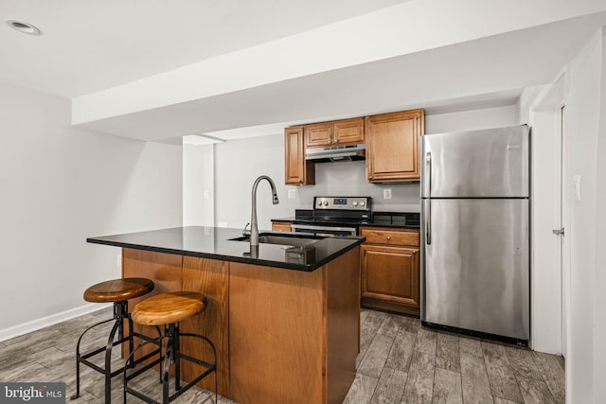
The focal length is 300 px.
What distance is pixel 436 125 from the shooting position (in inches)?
138

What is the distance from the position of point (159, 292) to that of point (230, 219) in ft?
10.5

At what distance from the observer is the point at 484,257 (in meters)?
2.50

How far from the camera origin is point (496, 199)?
2461 millimetres

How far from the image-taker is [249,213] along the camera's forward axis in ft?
16.4

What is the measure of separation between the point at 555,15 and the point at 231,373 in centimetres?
237

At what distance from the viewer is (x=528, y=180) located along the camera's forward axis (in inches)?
93.4

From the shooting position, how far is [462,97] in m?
2.90

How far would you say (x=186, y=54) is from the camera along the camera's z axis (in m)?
2.06

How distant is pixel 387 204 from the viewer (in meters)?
3.76

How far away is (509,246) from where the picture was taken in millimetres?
2426

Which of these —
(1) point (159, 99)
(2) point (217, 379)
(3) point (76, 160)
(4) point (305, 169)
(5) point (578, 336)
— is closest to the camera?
(5) point (578, 336)

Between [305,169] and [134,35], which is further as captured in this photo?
[305,169]

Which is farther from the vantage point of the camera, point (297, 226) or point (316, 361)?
point (297, 226)

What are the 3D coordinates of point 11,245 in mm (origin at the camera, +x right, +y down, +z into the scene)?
(-2569, 384, 2611)

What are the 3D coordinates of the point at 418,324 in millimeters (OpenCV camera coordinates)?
(1119, 1188, 2855)

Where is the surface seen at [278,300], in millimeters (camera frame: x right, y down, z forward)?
(-130, 531, 1597)

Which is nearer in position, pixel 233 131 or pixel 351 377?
pixel 351 377

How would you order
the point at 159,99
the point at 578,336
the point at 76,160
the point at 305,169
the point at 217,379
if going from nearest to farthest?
the point at 578,336 → the point at 217,379 → the point at 159,99 → the point at 76,160 → the point at 305,169

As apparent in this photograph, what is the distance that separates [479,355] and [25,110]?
4392 mm

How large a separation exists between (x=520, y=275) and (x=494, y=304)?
12.2 inches

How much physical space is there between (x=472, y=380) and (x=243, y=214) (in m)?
3.91

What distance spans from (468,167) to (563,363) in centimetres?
159
